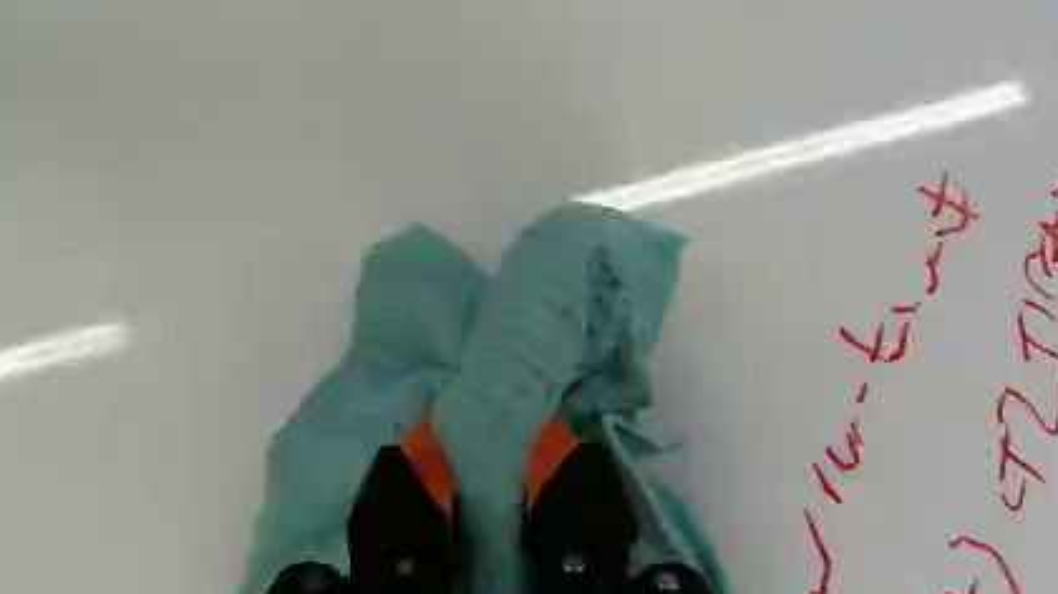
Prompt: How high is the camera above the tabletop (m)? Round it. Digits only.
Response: 0.25

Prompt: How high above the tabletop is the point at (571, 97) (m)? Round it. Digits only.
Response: 0.00

